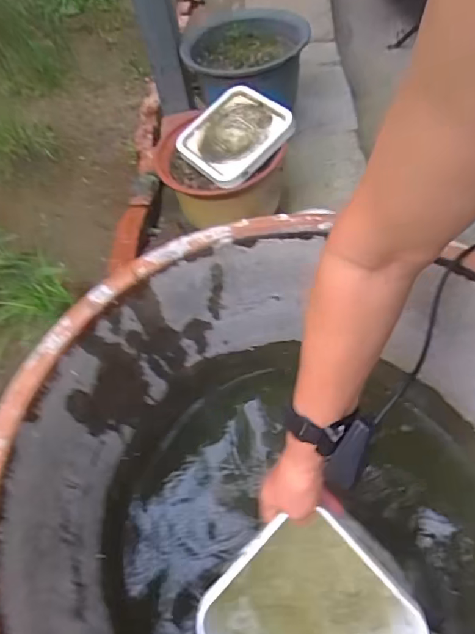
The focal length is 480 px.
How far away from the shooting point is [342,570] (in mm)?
601

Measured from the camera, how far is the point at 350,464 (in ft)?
1.455

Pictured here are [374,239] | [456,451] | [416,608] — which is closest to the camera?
[374,239]

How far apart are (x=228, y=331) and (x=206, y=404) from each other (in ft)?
0.476

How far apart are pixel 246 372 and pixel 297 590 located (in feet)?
1.113

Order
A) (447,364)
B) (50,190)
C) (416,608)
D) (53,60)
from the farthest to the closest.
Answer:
1. (53,60)
2. (50,190)
3. (447,364)
4. (416,608)

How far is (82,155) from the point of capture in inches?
61.12

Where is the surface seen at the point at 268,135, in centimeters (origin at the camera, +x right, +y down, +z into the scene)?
(6.2, -36.3, 95.4)

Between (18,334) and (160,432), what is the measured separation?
1.768 feet

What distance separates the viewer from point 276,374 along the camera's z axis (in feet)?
2.724

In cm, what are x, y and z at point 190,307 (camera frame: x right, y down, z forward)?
(-6.8, -1.4, 68.8)

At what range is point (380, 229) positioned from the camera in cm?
32.3

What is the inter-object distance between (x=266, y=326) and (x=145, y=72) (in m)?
1.497

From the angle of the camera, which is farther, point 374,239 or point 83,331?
point 83,331

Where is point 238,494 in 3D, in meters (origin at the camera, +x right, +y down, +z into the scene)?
(0.001, 0.270, 0.728)

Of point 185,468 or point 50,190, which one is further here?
point 50,190

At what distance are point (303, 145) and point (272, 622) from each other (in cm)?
108.9

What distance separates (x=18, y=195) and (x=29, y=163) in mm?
235

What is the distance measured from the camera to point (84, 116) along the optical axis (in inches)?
65.68

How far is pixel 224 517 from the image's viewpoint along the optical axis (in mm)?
709

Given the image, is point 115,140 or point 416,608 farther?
point 115,140

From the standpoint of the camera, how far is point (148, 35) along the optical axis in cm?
124.3

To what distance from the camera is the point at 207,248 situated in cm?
62.4
